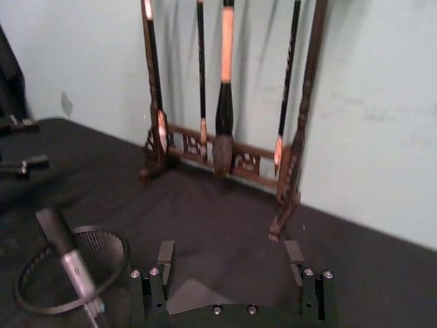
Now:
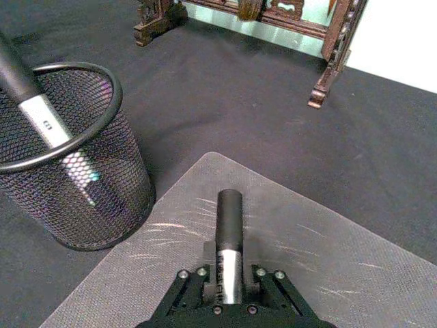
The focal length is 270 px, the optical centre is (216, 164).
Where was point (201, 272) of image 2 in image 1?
out of view
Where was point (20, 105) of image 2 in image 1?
[61, 257]
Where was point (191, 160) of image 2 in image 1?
[175, 288]
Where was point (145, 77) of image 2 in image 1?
[145, 214]
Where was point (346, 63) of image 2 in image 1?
[299, 201]
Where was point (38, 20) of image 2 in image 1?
[67, 163]
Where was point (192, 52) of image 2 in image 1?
[182, 192]
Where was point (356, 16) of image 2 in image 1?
[293, 179]
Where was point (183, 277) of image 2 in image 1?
out of view
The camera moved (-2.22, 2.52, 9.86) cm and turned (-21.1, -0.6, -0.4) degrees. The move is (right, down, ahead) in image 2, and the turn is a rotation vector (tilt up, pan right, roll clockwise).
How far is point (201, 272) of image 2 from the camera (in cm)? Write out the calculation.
Match in image 1: out of view, so can't triangulate
Depth by eye ≈ 13.8 cm
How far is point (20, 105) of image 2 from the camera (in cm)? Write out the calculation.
Match in image 1: (61, 257)
Lens distortion: small
Without the rotation = (61, 257) rotated by (21.1, 0.6, 0.4) degrees = (73, 153)
Parallax in x = 73 − 20 = 53 px
Pixels from centre = 73 − 216 = -143 px
Depth = (focal length × move right − pixels from centre × move ahead) / parallax = (270 × (-2.22) − (-143) × 9.86) / 53 = (-599.4 − (-1409.98)) / 53 = 810.58 / 53 = 15.3 cm
